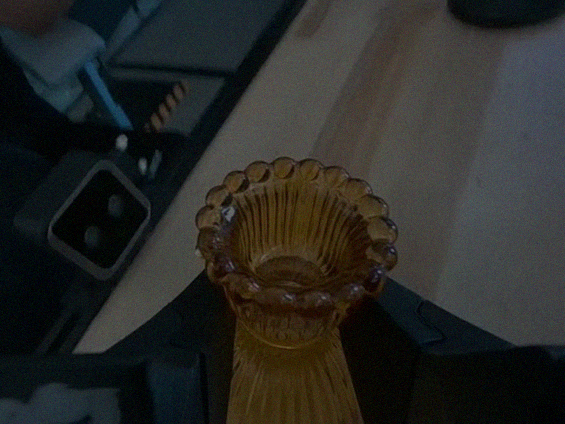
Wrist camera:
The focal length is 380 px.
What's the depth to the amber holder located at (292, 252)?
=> 10.3 cm from the camera.
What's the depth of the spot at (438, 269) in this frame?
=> Approximately 16.2 cm.
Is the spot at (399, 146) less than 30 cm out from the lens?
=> yes
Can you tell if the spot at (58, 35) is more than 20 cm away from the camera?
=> yes
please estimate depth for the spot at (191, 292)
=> 7.9 cm from the camera.
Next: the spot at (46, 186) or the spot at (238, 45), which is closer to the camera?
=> the spot at (46, 186)
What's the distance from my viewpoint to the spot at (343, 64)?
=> Roughly 25.0 cm.
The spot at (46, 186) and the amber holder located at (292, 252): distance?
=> Looks like 12.7 cm.
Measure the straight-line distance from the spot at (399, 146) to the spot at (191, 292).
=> Around 15.5 cm, point to point.
